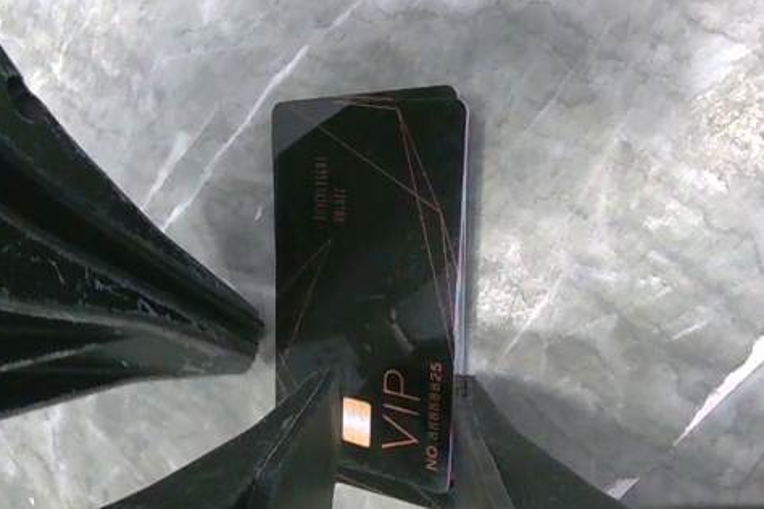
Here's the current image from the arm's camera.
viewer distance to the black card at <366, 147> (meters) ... 0.157
